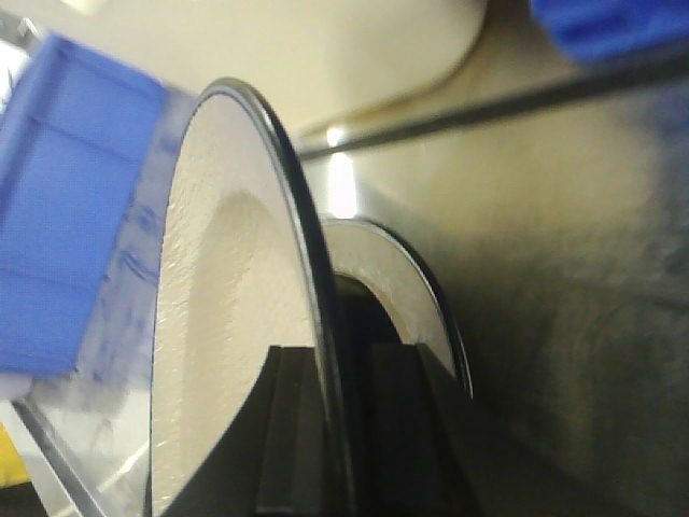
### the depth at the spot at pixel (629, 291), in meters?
Approximately 0.215 m.

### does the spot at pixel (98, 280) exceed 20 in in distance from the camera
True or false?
True.

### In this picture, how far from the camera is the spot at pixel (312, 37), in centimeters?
That's 30.9 cm.

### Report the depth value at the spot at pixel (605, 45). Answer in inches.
The spot at pixel (605, 45) sits about 10.1 in away.

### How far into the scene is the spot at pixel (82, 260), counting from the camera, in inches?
Depth: 27.2 in.

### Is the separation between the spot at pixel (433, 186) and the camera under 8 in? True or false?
False.

